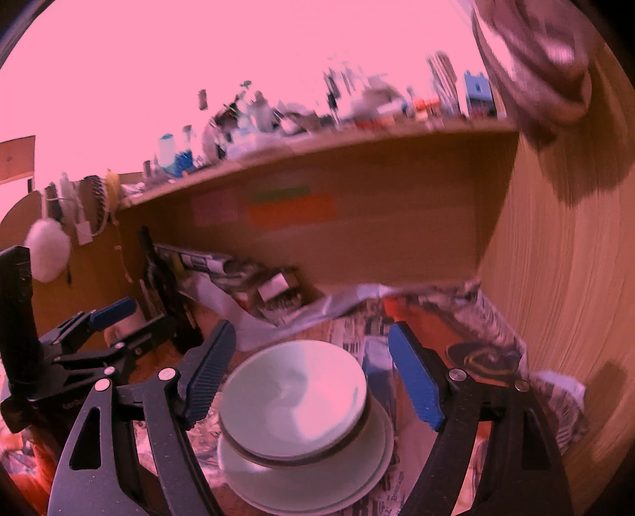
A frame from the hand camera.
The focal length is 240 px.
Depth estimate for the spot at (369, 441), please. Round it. I'd estimate 0.19 metres.
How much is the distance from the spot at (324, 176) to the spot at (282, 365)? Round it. Roughly 0.38 metres in a straight line.
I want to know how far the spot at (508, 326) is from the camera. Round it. Maybe 0.29 metres.
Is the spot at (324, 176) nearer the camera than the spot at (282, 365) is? no
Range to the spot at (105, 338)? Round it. About 0.33 metres.
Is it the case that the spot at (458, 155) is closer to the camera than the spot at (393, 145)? no
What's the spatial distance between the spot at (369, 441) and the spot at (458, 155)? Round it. 0.50 metres or so.
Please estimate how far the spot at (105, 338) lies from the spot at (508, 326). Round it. They're about 0.71 metres apart.
